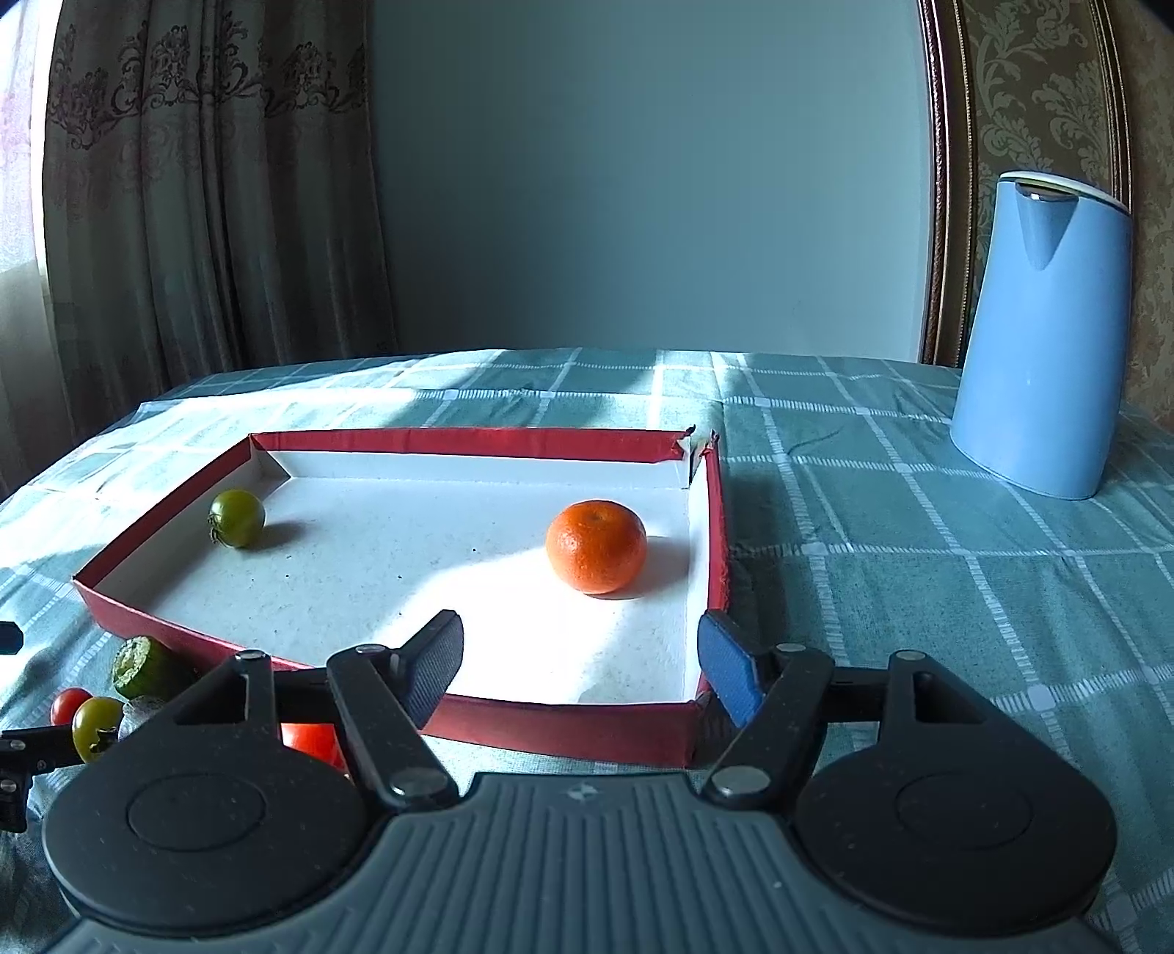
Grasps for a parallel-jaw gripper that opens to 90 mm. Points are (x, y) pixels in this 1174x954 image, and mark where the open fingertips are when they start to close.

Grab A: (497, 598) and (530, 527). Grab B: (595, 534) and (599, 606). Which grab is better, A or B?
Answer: B

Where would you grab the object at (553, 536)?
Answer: [[538, 578], [657, 558]]

